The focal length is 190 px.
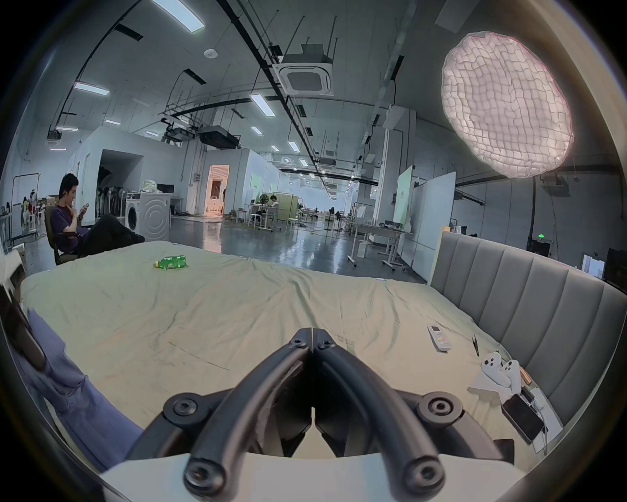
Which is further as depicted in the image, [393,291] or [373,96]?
[373,96]

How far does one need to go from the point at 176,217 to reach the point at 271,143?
4.974 metres

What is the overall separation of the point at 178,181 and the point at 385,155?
804.6cm

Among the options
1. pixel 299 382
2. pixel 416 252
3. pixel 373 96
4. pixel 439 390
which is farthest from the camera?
pixel 373 96

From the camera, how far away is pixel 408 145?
16.834ft

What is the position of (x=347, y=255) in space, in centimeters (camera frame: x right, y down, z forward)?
(72.1, 9.6, 394.4)

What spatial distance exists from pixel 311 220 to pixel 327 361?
734.8 centimetres

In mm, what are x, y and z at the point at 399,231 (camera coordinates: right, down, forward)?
(1585, -369, 3170)

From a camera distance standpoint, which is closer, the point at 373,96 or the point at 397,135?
the point at 373,96

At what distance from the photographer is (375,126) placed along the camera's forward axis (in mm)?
5744

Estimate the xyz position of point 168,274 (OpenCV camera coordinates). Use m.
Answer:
(-0.633, 0.101, 0.647)

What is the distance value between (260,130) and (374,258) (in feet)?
22.659

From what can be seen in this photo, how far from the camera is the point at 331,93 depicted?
2813mm

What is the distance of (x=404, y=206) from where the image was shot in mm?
3650

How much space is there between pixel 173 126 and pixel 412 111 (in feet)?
29.377

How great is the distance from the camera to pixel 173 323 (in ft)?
1.254

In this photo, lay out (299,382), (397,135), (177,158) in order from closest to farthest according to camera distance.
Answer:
(299,382) → (397,135) → (177,158)

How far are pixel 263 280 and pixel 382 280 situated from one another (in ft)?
2.194

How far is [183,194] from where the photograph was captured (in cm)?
613.1

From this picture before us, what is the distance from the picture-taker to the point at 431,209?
275.8 cm

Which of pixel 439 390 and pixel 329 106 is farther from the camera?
pixel 329 106

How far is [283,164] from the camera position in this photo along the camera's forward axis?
7538 millimetres

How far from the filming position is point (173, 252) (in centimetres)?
93.6
